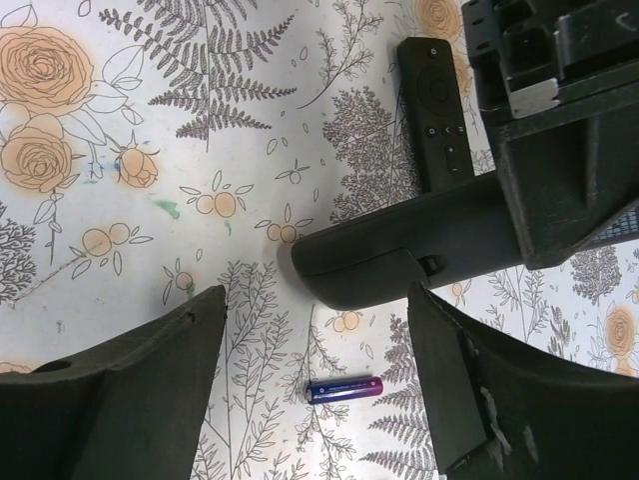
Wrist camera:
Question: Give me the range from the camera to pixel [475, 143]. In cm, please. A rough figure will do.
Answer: 27 cm.

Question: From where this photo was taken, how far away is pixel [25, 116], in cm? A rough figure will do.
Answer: 17 cm.

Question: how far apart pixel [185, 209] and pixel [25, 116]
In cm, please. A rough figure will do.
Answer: 8 cm.

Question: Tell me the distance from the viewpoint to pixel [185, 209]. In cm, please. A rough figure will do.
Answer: 19 cm.

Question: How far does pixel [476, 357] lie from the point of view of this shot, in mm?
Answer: 85 mm.

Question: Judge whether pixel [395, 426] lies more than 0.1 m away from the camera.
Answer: Yes.

